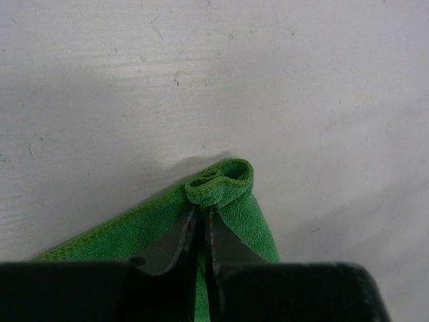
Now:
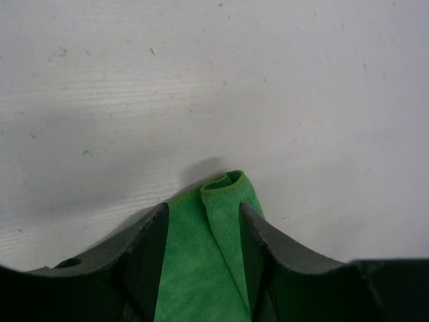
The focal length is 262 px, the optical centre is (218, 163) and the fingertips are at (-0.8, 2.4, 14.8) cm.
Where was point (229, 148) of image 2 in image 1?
[238, 139]
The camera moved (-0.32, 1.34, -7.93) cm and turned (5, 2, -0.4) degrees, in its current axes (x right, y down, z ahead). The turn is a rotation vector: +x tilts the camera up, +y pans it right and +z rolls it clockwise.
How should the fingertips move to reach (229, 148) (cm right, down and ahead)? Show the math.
Match in image 1: (238, 139)
Lens distortion: small
Without the rotation = (238, 139) rotated by (-5, -2, 0.4) degrees = (229, 162)
Disparity in y = 162 − 148 = 14 px
Pixels from centre = 162 − 163 = -1 px
Depth = (focal length × move down − pixels from centre × move ahead) / disparity = (262 × 1.34 − (-1) × (-7.93)) / 14 = (351.08 − 7.93) / 14 = 343.15 / 14 = 24.5 cm
Right of the camera = (x − centre x) × depth / focal length = (229 − 218) × 24.5 / 262 = 1.0 cm
Down from the camera = (y − centre y) × depth / focal length = (148 − 163) × 24.5 / 262 = -1.4 cm
Offset = (right, down, depth) − fingertips = (1.0, -1.4, 24.5) − (-0.8, 2.4, 14.8) = (1.8, -3.8, 9.7) cm
Between the fingers? no
